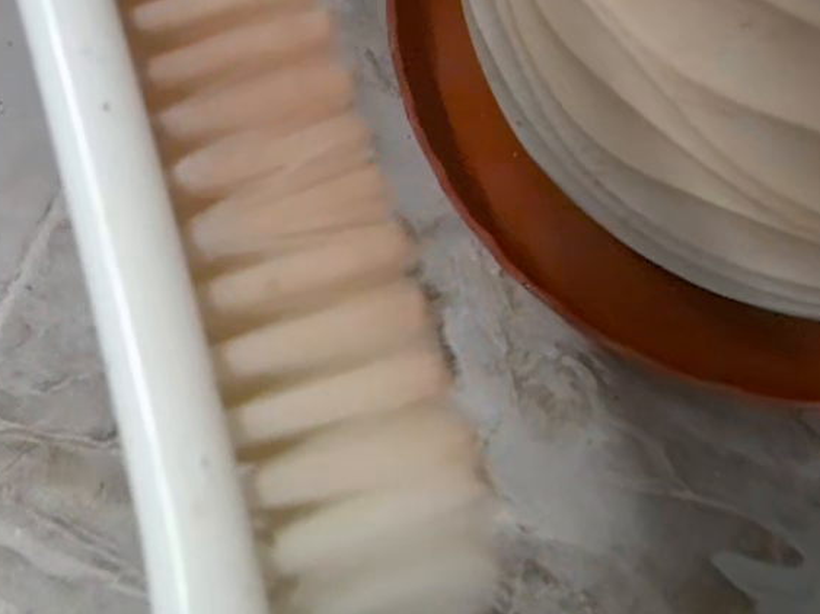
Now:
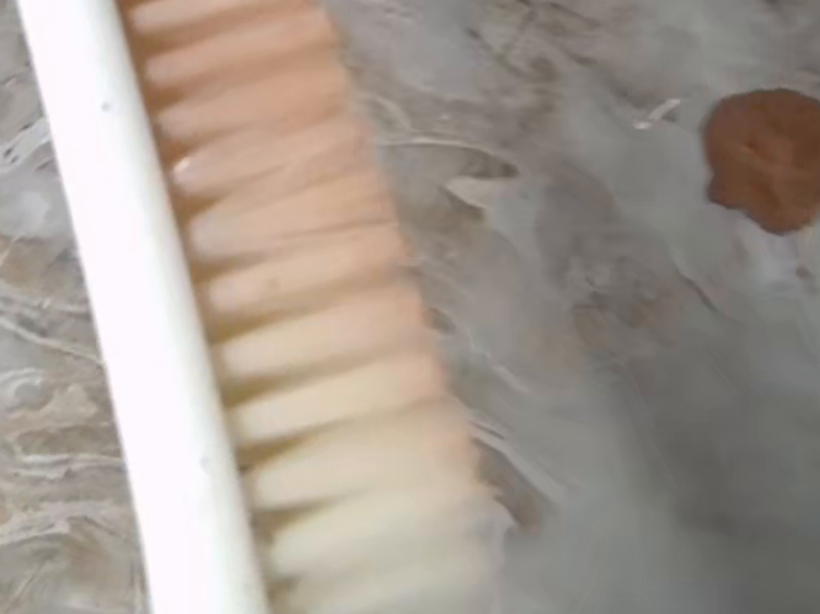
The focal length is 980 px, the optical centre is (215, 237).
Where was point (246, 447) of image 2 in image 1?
moved
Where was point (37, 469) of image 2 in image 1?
out of view
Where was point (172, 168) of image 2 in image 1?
moved
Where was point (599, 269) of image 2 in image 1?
out of view
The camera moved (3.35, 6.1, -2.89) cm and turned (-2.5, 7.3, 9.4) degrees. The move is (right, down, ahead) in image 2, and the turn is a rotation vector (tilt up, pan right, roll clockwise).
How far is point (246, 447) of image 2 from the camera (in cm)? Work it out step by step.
Match in image 1: it moved, so can't triangulate
Estimated depth ≈ 8.9 cm
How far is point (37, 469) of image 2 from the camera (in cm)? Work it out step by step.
Match in image 1: out of view, so can't triangulate
Estimated depth ≈ 28.3 cm
